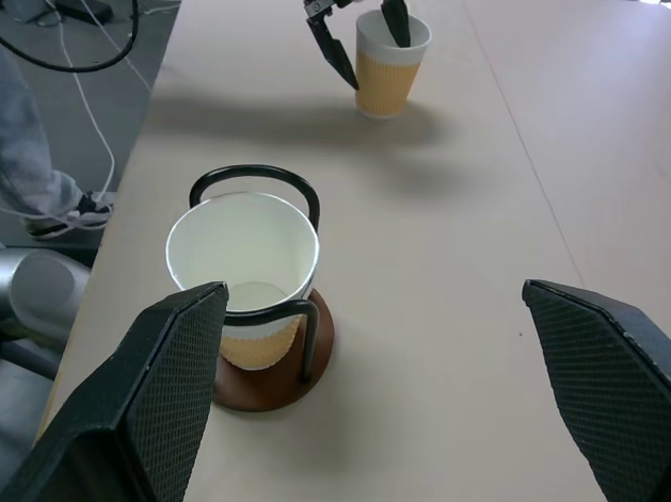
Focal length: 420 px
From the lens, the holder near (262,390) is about 27.8 centimeters away.
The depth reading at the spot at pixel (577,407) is 8.2 centimeters.
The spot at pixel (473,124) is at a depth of 47.5 centimeters.
